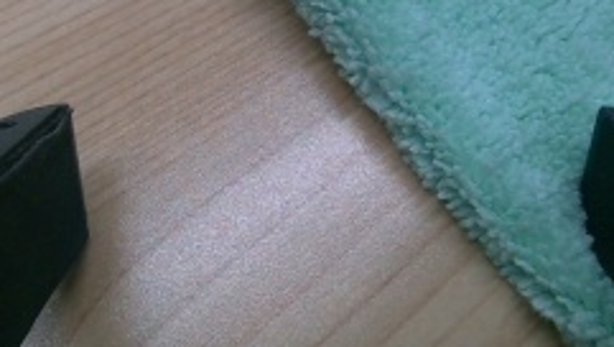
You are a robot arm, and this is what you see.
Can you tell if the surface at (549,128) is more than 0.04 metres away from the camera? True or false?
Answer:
True
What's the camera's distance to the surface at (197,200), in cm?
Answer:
10.0 centimetres
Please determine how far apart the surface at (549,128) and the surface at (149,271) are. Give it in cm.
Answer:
7.3 centimetres
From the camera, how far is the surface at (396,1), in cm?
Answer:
10.2 centimetres
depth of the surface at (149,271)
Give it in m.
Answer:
0.095 metres
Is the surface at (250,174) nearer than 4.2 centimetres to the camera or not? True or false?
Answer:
False
